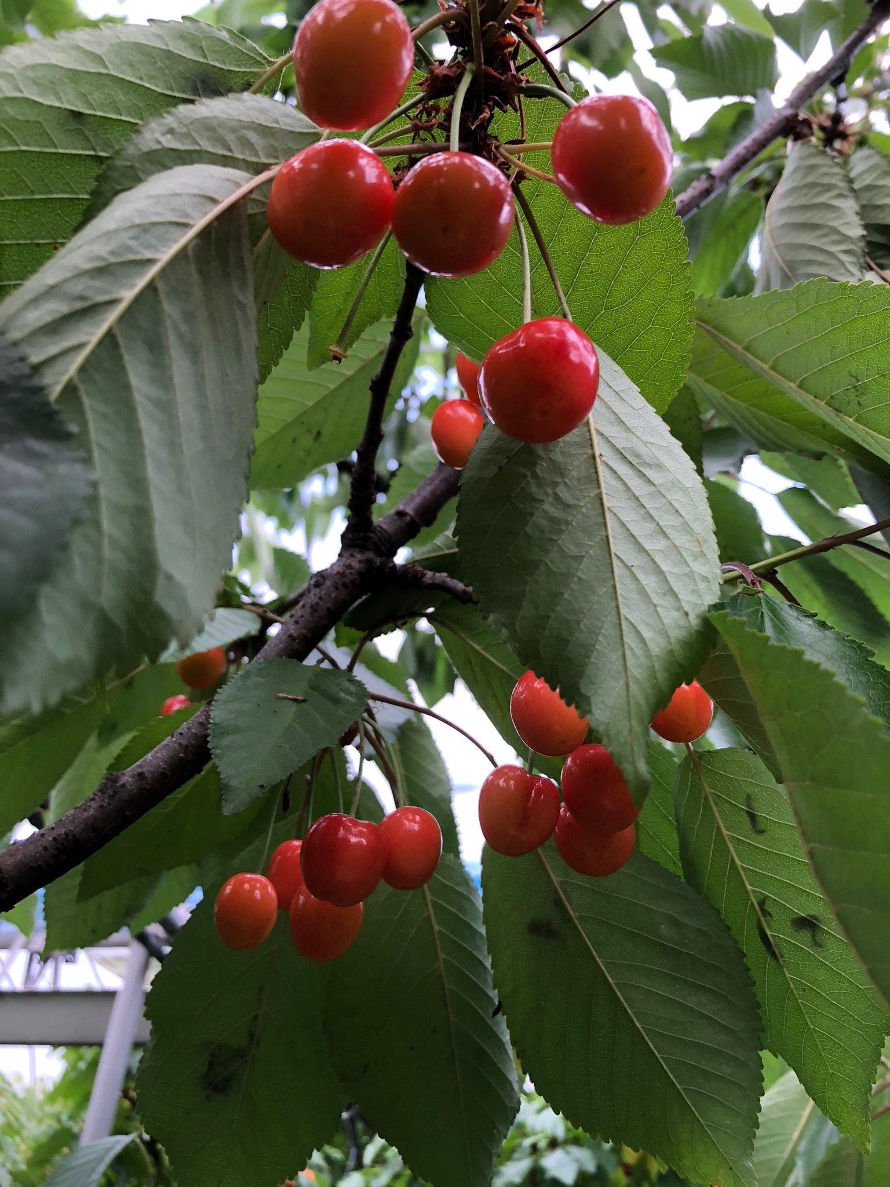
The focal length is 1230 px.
Prompt: nearer the camera? the red cherry @ column 612, row 158 or the unripe small cherry @ column 517, row 809
Response: the red cherry

Prompt: Determine whether the unripe small cherry @ column 517, row 809 is narrower than 4 cm.
Response: yes

Prompt: What's the grasp width for the green leaf @ column 596, row 563 in centimetres? No need to be exact.
Response: 4 cm

Prompt: Distance between the unripe small cherry @ column 517, row 809 and the cluster of cherries @ column 582, row 781 please
Use centimetres. No need to be exact.
Response: 3 cm

Prompt: Verify: width of the cluster of cherries @ column 582, row 781 > 3 cm?
Response: yes

